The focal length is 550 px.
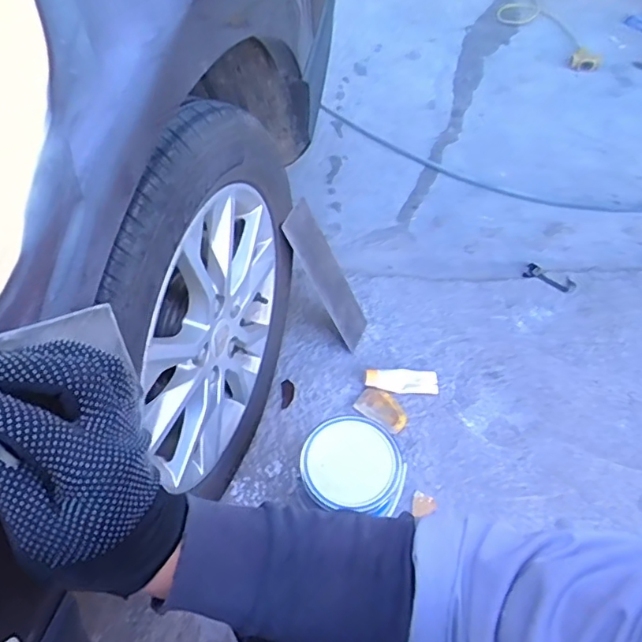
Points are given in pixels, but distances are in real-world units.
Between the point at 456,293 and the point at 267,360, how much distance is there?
46.6 cm

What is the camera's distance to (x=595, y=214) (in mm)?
1333

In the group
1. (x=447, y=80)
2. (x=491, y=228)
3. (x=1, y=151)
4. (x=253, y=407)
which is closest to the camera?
(x=1, y=151)

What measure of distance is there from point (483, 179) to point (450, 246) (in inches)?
9.96

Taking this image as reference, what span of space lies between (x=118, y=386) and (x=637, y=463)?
95.4 centimetres

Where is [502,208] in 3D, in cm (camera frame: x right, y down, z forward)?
(44.4, -27.5, 134.2)

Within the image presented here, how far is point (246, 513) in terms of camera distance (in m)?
0.365

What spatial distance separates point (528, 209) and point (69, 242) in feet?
3.972

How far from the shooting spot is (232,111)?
2.170 feet

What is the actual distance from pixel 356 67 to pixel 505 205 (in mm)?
717

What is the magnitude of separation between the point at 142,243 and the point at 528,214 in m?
1.078

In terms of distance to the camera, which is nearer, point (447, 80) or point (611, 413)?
point (611, 413)

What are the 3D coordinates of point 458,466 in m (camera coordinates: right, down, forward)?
(0.245, 0.259, 0.978)

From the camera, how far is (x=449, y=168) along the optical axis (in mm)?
1450

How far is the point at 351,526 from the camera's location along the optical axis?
0.371m

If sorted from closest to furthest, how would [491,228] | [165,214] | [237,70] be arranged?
1. [165,214]
2. [237,70]
3. [491,228]

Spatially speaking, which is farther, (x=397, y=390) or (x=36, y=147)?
(x=397, y=390)

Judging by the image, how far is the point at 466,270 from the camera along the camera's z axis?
1.250m

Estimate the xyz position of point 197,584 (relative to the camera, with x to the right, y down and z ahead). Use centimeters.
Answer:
(-7.3, 15.7, 32.6)

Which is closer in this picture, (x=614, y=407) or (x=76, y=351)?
(x=76, y=351)

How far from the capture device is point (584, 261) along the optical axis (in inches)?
48.82

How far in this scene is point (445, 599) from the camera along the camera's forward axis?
0.340m

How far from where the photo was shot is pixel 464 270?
4.102ft
